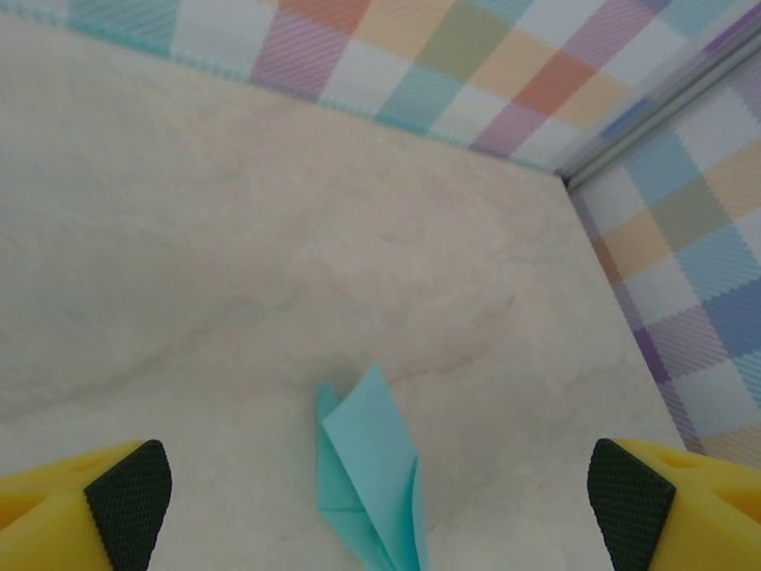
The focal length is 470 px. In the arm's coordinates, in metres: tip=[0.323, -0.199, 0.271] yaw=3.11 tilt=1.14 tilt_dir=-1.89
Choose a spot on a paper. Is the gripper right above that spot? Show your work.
Paper: at (369, 470)
Where the gripper would land: (144, 558)
Gap right in the image ≈ 0.138 m
Gap up in the image ≈ 0.061 m
Image right, in the arm's axes = (cos(yaw), sin(yaw)) = (cos(3.11), sin(3.11)) = (-1.000, 0.032)
Image up, in the arm's axes = (-sin(yaw), cos(yaw)) = (-0.032, -1.000)
Move = gap right · image right + gap up · image up = 0.138 · (-1.000, 0.032) + 0.061 · (-0.032, -1.000) = (-0.140, -0.057) m
Target = tip + move = (0.323, -0.199) + (-0.140, -0.057) = (0.183, -0.256) m
Distance to move = √((-0.140)² + (-0.057)²) = 0.151 m
Lined up (within 0.02 m)? 0.151 ≥ 0.02, so no
